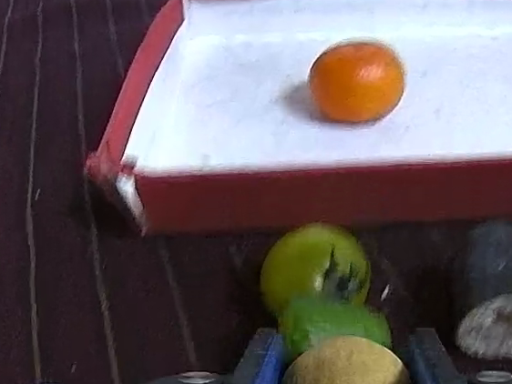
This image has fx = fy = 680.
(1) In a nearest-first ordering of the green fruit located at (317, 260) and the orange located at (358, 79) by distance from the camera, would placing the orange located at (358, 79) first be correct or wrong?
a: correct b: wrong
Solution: b
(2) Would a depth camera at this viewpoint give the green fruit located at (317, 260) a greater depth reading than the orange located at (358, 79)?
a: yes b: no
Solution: b
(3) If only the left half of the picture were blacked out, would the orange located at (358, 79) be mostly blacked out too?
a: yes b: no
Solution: b
